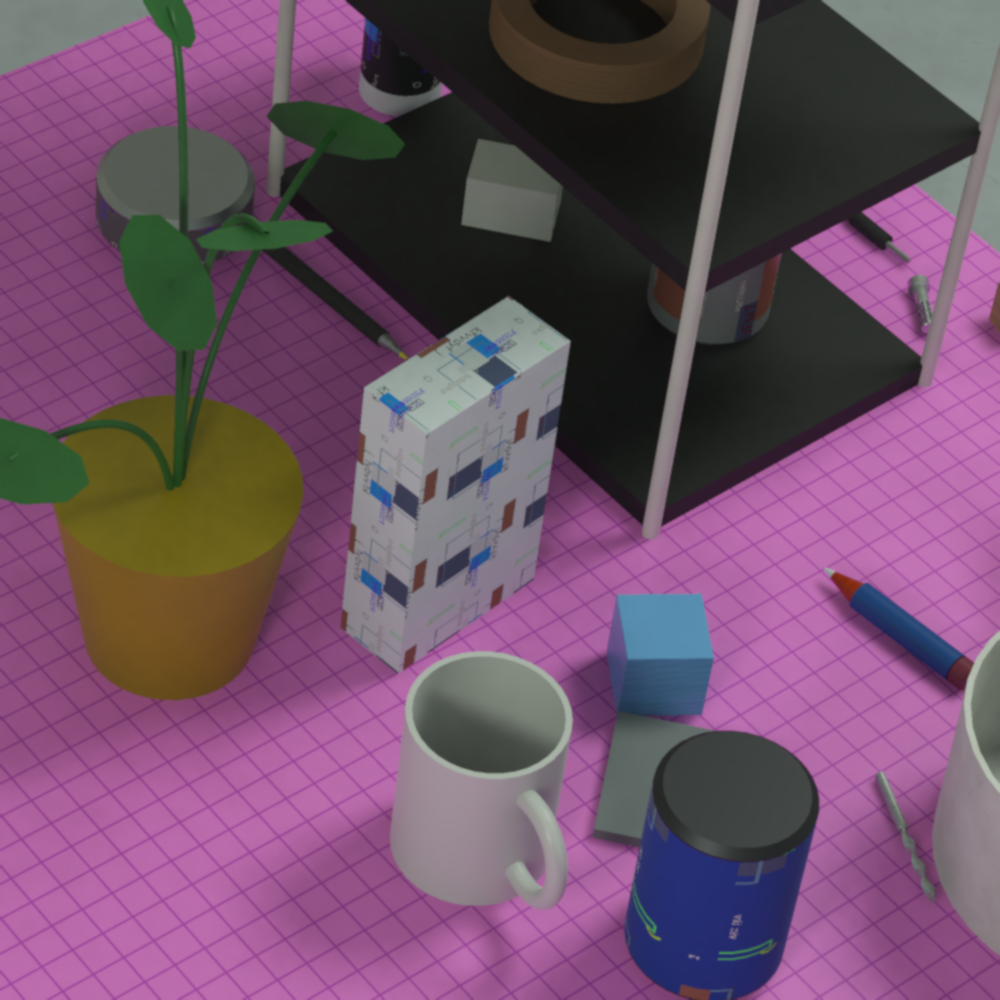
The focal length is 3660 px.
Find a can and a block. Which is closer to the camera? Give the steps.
Can: at (720, 864), depth ~ 158.1 cm
Block: at (510, 193), depth ~ 196.6 cm
Comparison: 158.1 < 196.6
Answer: can
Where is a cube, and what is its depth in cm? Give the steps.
Position in the image: (659, 654)
Edges: (660, 594), (660, 715)
Apparent size = 715 - 594 = 121 px
Actual size ~ 5.9 cm
Depth = focal length * actual size / apparent size = 3660 * 5.9 / 121 = 178.5 cm
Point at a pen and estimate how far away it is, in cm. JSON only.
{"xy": [334, 299], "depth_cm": 194.4}
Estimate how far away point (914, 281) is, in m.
1.996
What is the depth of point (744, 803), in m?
1.596
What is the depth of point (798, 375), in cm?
193.0
